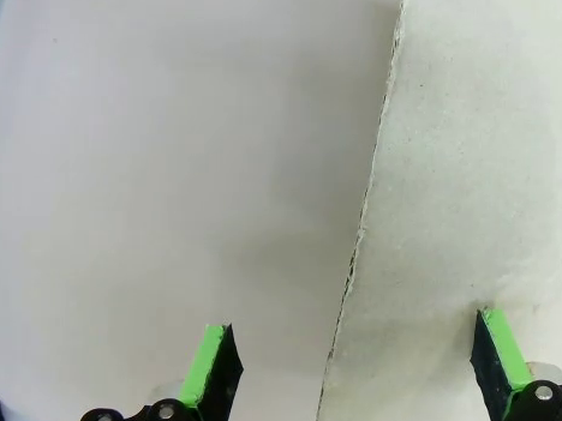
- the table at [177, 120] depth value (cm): 28.2
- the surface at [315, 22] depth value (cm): 25.5
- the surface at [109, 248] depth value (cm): 31.0
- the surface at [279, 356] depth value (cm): 30.4
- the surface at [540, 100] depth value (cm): 12.1
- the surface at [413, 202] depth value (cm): 12.4
